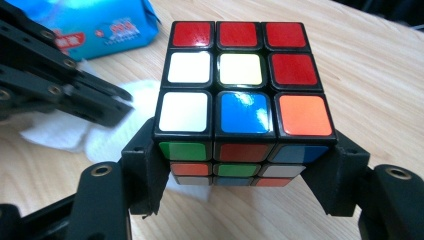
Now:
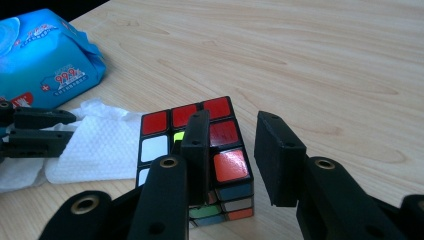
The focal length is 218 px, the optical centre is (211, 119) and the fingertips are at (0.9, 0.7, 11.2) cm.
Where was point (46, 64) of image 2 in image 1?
[110, 11]
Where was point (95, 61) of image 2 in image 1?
[150, 22]
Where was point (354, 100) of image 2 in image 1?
[406, 132]
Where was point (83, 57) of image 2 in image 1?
[142, 15]
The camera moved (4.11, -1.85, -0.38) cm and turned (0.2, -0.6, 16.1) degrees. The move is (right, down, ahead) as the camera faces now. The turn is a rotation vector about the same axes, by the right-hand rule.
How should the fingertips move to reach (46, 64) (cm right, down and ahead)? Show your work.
In image 1: (110, 11)
Lens distortion: small
Corrected for the turn = (110, 11) rotated by (-0.2, 0.6, -16.1) degrees = (87, 44)
Parallax in x = 87 − 46 = 41 px
Pixels from centre = 87 − 211 = -124 px
Depth = (focal length × move right − pixels from centre × move ahead) / parallax = (218 × 4.11 − (-124) × (-0.38)) / 41 = (895.98 − 47.12) / 41 = 848.86 / 41 = 20.7 cm
Right of the camera ≈ -15.9 cm
Down from the camera ≈ -5.3 cm
From the fingertips = (right, down, depth) − fingertips = (-15.9, -5.3, 20.7) − (0.9, 0.7, 11.2) = (-16.8, -6.0, 9.5) cm
If I closed now, would that point be between the fingertips? no
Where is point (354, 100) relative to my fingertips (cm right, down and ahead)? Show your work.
In image 1: (406, 132)
Lens distortion: small
Corrected for the turn = (406, 132) rotated by (-0.2, 0.6, -16.1) degrees = (406, 77)
Parallax in x = 406 − 354 = 52 px
Pixels from centre = 406 − 211 = 195 px
Depth = (focal length × move right − pixels from centre × move ahead) / parallax = (218 × 4.11 − 195 × (-0.38)) / 52 = (895.98 − (-74.1)) / 52 = 970.08 / 52 = 18.7 cm
Right of the camera ≈ 12.4 cm
Down from the camera ≈ -1.7 cm
From the fingertips = (right, down, depth) − fingertips = (12.4, -1.7, 18.7) − (0.9, 0.7, 11.2) = (11.5, -2.4, 7.5) cm
If I closed now, would that point be between the fingertips? no
